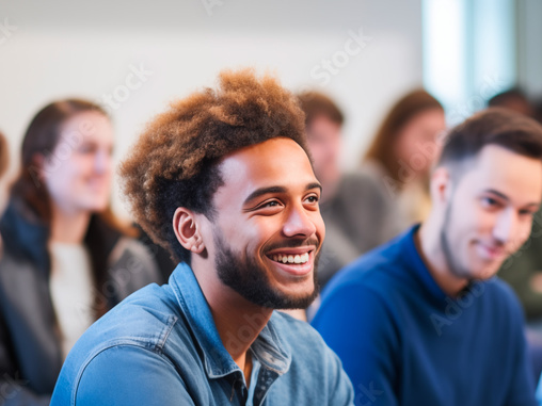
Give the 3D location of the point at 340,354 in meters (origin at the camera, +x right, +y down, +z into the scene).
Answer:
(0.16, 0.35, 2.17)

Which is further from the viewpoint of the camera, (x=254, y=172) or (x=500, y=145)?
(x=500, y=145)

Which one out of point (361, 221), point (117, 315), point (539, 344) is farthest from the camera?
point (361, 221)

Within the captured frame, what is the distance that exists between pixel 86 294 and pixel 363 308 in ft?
3.87

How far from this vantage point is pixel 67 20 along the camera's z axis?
4508 mm

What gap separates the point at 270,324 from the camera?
5.72 ft

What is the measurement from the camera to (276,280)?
162 cm

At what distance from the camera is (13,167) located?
307 centimetres

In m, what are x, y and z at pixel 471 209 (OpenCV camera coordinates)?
(0.50, 0.02, 2.34)

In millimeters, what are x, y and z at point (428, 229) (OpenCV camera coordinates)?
(400, 68, 2398)

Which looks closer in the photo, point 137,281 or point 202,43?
point 137,281

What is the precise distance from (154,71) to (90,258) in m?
1.88

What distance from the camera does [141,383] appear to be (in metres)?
1.43

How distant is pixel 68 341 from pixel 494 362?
53.2 inches

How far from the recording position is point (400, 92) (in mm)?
5955

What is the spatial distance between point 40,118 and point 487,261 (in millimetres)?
1488

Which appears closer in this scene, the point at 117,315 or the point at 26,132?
the point at 117,315

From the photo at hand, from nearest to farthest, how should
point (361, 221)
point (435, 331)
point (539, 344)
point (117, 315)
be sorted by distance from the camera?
point (117, 315)
point (435, 331)
point (539, 344)
point (361, 221)

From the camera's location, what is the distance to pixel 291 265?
1.64m

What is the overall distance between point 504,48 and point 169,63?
146 inches

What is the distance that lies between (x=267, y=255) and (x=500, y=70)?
252 inches

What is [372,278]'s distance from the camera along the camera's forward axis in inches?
89.9

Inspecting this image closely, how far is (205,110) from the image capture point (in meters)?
1.67
